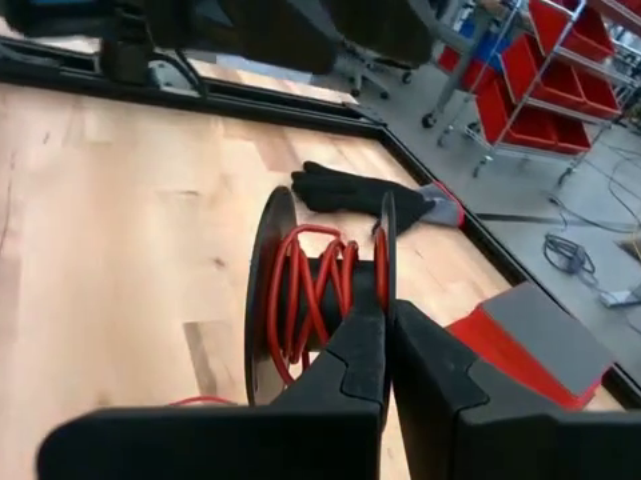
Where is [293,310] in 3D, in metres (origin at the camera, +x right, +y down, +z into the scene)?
(-0.007, 0.018, 0.113)

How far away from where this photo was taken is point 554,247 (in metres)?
2.480

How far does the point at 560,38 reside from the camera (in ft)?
8.126

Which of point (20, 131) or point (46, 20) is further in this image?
point (20, 131)

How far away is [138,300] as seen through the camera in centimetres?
29.6

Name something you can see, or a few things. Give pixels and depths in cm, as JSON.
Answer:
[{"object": "black spool", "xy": [319, 300], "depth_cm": 11.4}]

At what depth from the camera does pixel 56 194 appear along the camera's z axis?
35.0 cm

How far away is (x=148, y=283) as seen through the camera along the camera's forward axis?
31.1cm

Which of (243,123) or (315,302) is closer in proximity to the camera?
(315,302)

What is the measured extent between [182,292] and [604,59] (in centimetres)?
345.6

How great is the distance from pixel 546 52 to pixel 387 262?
9.926 feet

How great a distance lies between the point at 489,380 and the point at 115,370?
24.4cm

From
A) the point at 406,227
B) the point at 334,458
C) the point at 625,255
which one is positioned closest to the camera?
the point at 334,458

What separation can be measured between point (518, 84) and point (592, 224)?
1.175 metres

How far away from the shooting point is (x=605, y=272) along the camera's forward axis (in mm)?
2446

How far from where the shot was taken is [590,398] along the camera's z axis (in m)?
0.346

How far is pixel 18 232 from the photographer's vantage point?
12.13 inches

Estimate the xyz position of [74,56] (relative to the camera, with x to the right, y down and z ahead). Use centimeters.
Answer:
(-27.4, -20.5, 49.6)
